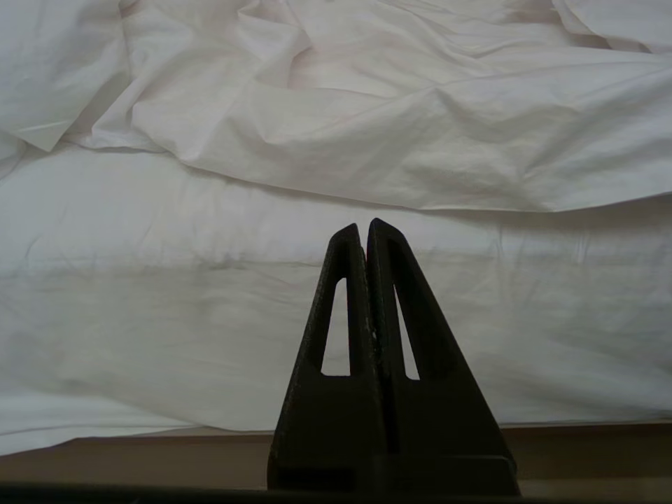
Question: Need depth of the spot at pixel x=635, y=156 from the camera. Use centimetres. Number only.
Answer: 35.6

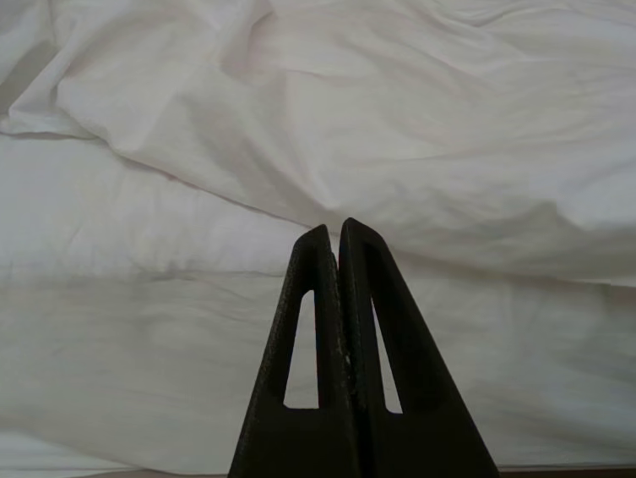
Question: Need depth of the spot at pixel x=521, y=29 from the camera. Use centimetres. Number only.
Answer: 48.7

